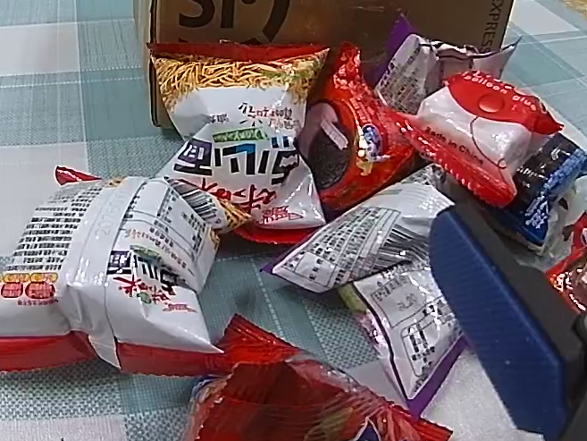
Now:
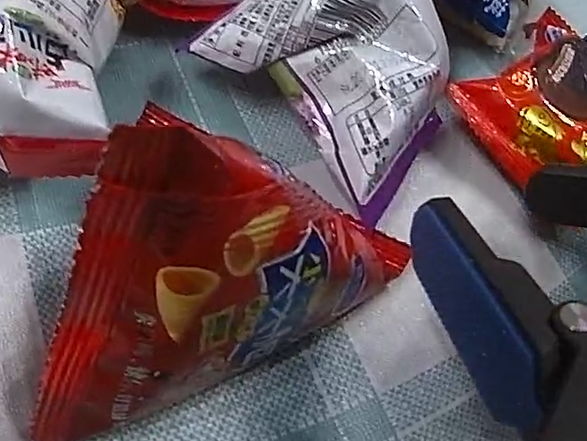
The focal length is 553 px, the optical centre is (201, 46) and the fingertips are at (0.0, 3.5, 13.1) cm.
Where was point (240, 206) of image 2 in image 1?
[318, 410]
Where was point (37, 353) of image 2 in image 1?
out of view
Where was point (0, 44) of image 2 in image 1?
[126, 274]
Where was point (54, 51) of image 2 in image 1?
[167, 279]
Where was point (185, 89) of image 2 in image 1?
[265, 302]
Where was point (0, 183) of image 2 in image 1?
[106, 374]
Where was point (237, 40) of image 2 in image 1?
[313, 267]
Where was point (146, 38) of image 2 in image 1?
[233, 256]
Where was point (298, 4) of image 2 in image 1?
[366, 238]
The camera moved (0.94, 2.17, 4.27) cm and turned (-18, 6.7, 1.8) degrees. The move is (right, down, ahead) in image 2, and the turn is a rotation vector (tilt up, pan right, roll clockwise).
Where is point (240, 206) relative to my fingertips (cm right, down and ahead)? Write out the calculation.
Match in image 1: (318, 410)
Lens distortion: too large to triangulate
Depth by eye: about 10.2 cm
Right of the camera: about 0.8 cm
Down from the camera: about 3.1 cm
From the fingertips = (right, down, depth) - fingertips = (0.8, 3.1, 10.2) - (0.0, 3.5, 13.1) = (0.8, -0.4, -2.9) cm
Between the fingers? maybe
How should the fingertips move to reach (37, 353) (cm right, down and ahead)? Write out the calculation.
Match in image 1: out of view, so can't triangulate
Depth by eye: about 13.8 cm
Right of the camera: about -4.8 cm
Down from the camera: about 9.0 cm
From the fingertips = (right, down, depth) - fingertips = (-4.8, 9.0, 13.8) - (0.0, 3.5, 13.1) = (-4.8, 5.5, 0.7) cm
Between the fingers? no
